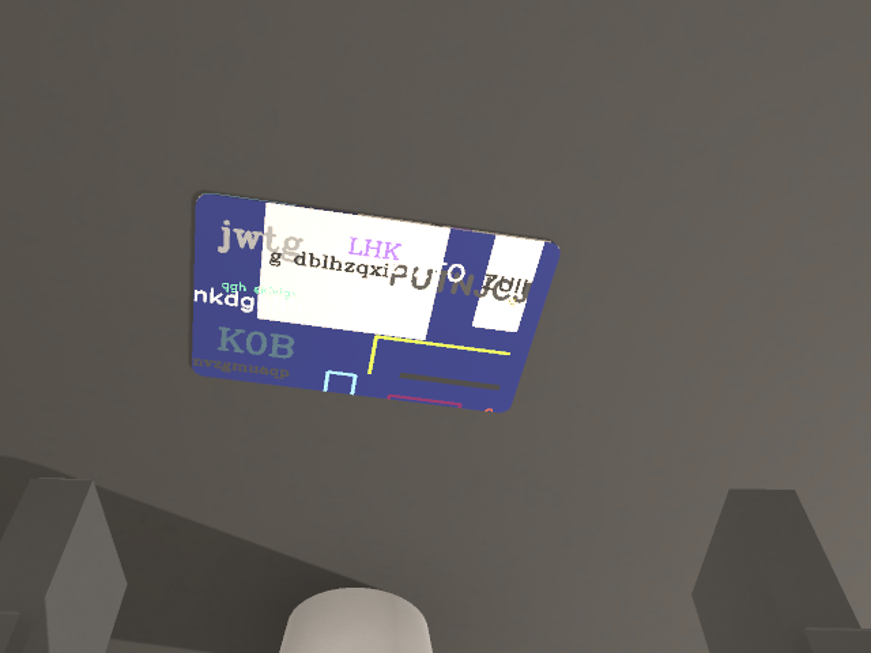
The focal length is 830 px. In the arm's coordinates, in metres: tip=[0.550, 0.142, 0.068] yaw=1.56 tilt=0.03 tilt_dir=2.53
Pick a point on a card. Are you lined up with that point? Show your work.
Card: pixel (364, 302)
Spot straight below the gripper: (401, 214)
Gap right in the image ≈ -0.010 m
Gap up in the image ≈ -0.024 m
Image right, in the arm's axes = (cos(yaw), sin(yaw)) = (cos(1.56), sin(1.56)) = (0.011, 1.000)
Image up, in the arm's axes = (-sin(yaw), cos(yaw)) = (-1.000, 0.011)
Move = gap right × image right + gap up × image up = -0.010 × (0.011, 1.000) + (-0.024) × (-1.000, 0.011) = (0.024, -0.010) m
New position = tip + move = (0.550, 0.142) + (0.024, -0.010) = (0.574, 0.132) m
Length of the move = √(0.024² + (-0.010)²) = 0.026 m
Lined up (within 0.02 m)? 0.026 ≥ 0.02, so no
